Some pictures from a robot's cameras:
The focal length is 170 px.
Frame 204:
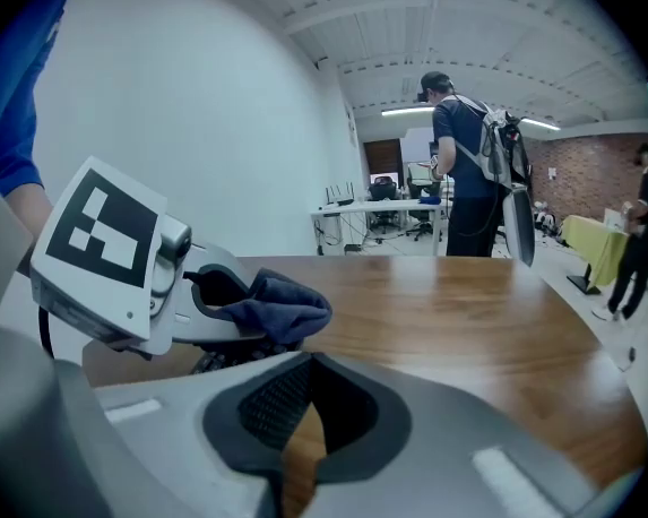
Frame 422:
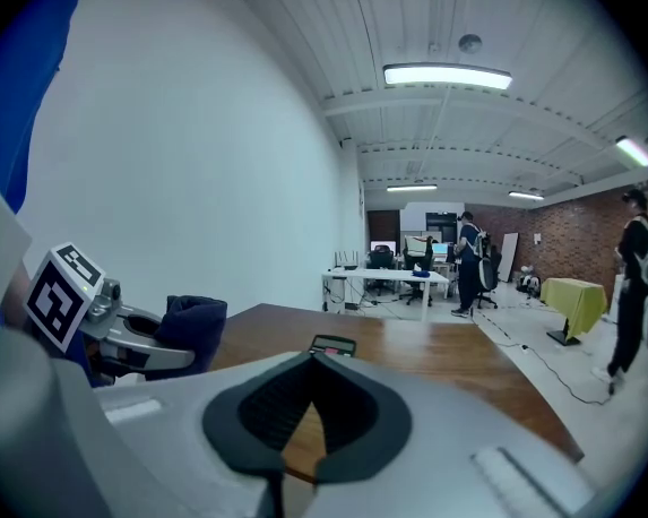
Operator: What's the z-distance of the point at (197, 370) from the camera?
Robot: 14.8 cm.
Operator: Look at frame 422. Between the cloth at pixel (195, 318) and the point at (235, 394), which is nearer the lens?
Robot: The point at (235, 394).
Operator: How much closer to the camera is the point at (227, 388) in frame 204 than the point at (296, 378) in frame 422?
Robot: 3.0 cm.
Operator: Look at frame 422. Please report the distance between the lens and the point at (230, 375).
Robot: 6.6 cm.
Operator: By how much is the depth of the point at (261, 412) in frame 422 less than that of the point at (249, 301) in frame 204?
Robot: 7.9 cm.
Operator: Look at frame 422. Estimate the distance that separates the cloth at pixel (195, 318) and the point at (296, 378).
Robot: 14.6 cm.
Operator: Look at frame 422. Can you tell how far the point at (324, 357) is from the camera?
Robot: 9.6 cm.
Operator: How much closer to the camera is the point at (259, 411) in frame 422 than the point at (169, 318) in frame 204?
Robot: 3.1 cm.
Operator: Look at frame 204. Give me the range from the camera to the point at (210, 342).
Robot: 11.3 cm.
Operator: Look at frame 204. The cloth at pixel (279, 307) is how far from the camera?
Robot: 13.1 cm.
